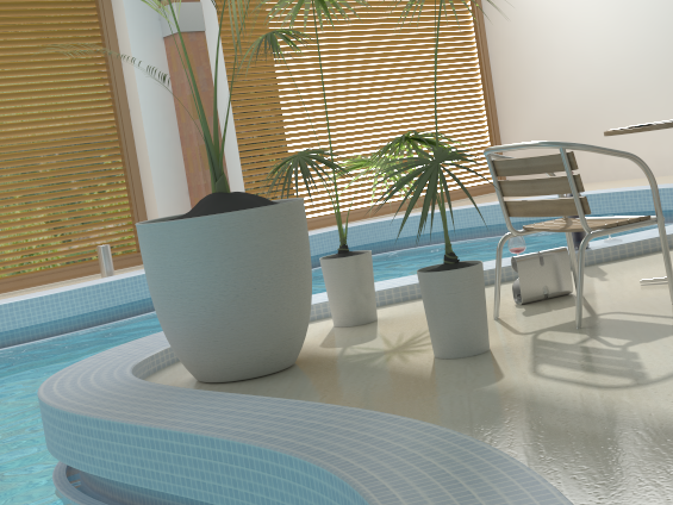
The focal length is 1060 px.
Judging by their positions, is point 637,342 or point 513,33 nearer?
point 637,342

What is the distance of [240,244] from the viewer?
12.7ft

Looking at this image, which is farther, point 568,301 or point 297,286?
point 568,301

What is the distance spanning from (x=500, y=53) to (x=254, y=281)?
1041 cm

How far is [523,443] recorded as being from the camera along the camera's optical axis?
2.67 m

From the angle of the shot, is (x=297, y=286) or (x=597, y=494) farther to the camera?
(x=297, y=286)

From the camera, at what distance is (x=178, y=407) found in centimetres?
336

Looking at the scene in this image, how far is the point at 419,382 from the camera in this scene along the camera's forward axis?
3534 mm

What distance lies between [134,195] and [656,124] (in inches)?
273

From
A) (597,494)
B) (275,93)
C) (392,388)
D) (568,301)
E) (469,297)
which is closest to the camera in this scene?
(597,494)

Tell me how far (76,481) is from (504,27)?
35.2 feet

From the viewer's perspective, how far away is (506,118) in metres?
13.8

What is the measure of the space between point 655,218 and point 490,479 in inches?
90.6

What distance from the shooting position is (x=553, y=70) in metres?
13.0

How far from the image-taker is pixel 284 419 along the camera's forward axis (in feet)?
9.81

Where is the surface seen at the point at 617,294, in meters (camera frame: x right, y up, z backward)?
(1.25, -0.19, -4.64)

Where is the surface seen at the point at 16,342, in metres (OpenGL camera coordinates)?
(-2.39, -0.67, -8.05)

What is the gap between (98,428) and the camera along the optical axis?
3433 millimetres

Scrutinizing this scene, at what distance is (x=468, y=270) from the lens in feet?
12.4

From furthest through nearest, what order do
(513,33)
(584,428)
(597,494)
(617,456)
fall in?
(513,33) > (584,428) > (617,456) > (597,494)

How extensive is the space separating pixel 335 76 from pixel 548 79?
274 centimetres

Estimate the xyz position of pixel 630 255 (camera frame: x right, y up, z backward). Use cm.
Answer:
(163, -2, -577)

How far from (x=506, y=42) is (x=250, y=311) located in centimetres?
1037
